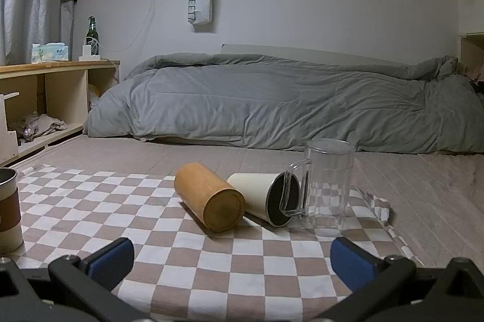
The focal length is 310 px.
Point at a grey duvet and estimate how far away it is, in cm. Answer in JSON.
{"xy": [254, 101], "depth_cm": 119.6}
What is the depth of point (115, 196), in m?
0.532
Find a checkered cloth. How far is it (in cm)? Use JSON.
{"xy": [256, 270], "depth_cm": 35.2}
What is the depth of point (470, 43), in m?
1.299
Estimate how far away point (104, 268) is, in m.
0.101
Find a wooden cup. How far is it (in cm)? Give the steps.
Position in the image: (215, 202)
Endpoints: (192, 211), (223, 180)
Apparent size = √((223 - 192)² + (211 - 180)²) = 44 px
Actual size ≈ 6.4 cm
Distance = focal length · actual size / apparent size = 310 · 6.4 / 44 = 45.1 cm
